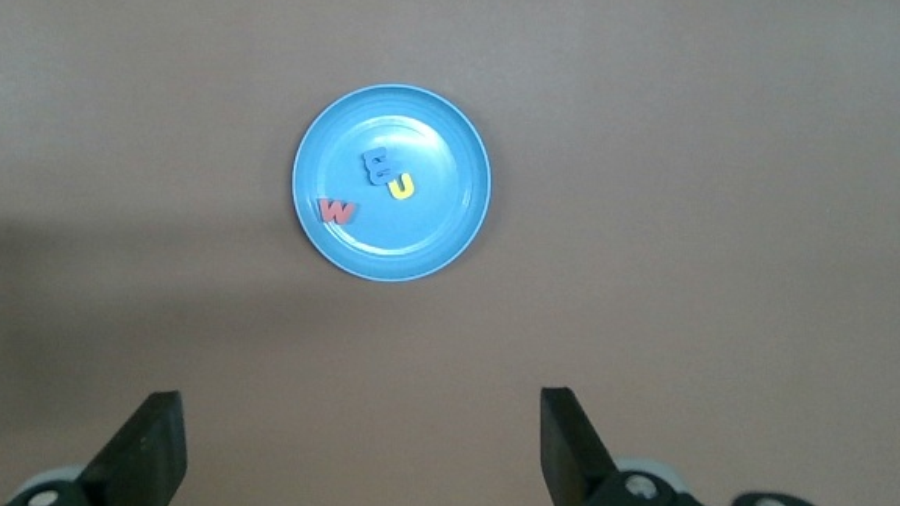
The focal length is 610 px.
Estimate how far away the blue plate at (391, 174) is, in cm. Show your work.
Real size ≈ 19.7 cm
Opposite edges: (292, 182), (489, 182)
Size in the image = 489 − 292 = 197 px
Distance = focal length × real size ÷ size in the image = 610 × 19.7 ÷ 197 = 61.0 cm
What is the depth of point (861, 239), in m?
0.655
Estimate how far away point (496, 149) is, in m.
0.630
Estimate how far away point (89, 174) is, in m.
0.612
